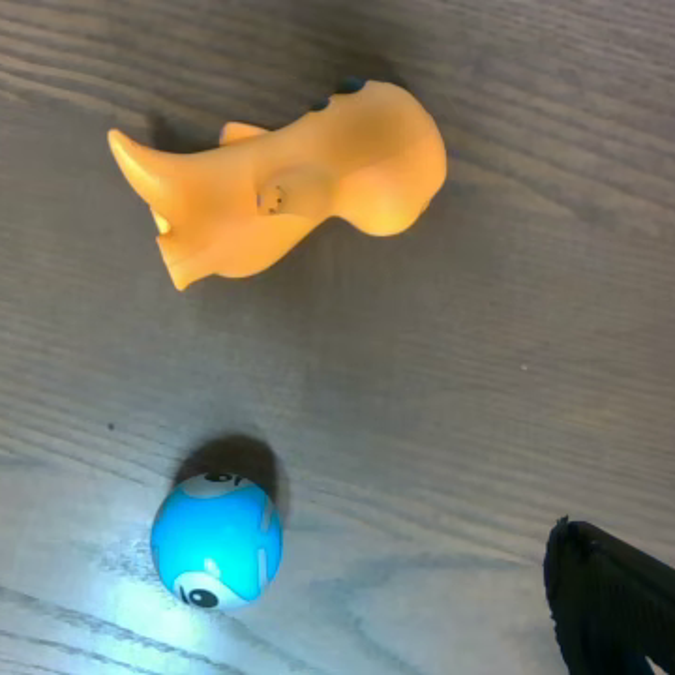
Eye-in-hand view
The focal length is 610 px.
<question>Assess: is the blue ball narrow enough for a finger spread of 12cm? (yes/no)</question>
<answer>Yes.</answer>
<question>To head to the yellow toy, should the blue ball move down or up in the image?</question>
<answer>Up.</answer>
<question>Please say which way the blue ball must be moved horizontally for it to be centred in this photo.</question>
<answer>Right.</answer>
